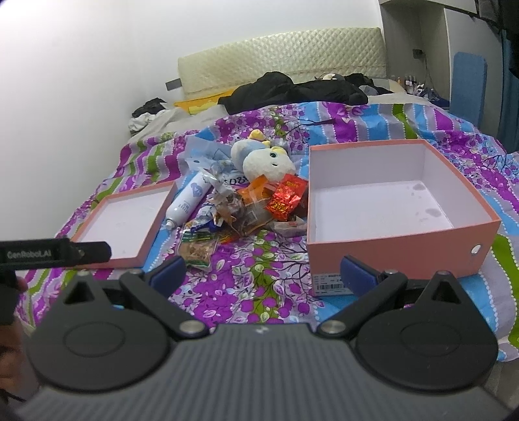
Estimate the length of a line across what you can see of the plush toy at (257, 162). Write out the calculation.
True size: about 11.4 cm
Opposite edges: (243, 172), (281, 147)
Size in pixels = sqrt((281 - 243)^2 + (172 - 147)^2) = 45 px
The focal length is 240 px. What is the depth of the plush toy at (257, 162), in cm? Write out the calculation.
Depth = focal length * true size / size in pixels = 240 * 11.4 / 45 = 60.8 cm
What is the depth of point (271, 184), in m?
0.531
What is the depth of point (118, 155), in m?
1.716
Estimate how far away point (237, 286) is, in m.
0.404
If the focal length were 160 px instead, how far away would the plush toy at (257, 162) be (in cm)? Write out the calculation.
Depth = focal length * true size / size in pixels = 160 * 11.4 / 45 = 40.5 cm
